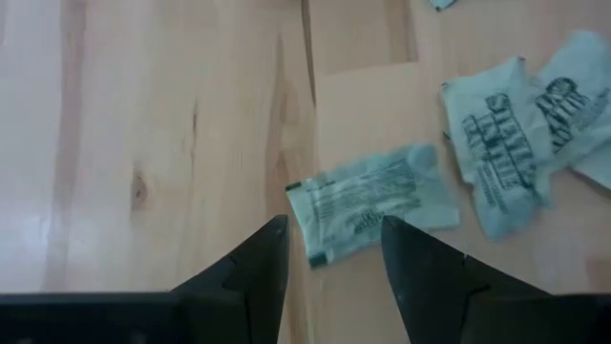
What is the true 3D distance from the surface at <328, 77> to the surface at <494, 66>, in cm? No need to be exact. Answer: approx. 6 centimeters
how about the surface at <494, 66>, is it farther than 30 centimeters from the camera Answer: no
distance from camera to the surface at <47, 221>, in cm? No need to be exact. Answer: approx. 15 centimeters
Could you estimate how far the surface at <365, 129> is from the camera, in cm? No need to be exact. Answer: approx. 12 centimeters
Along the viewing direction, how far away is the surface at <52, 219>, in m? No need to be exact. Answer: approx. 0.15 meters
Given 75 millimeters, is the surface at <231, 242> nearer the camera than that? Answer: no
